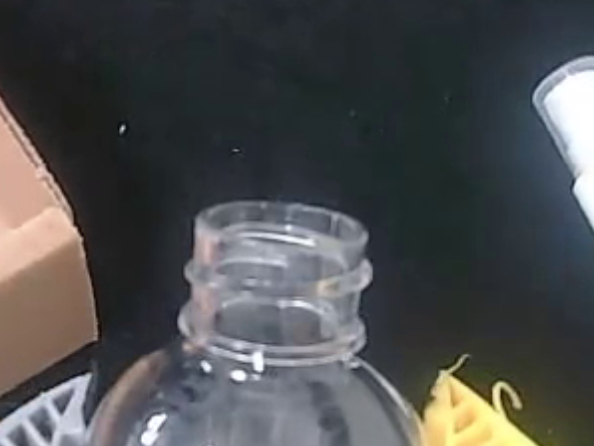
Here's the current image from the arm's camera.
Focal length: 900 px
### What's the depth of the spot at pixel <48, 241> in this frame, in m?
The camera is 0.152 metres from the spot at pixel <48, 241>.

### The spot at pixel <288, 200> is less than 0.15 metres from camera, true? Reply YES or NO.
NO

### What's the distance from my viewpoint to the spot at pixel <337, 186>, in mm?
Roughly 236 millimetres.

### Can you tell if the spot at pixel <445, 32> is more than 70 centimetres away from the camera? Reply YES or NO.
NO

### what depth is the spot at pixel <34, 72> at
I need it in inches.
9.7 inches from the camera.

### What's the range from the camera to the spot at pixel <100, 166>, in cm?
Estimated at 23.2 centimetres.

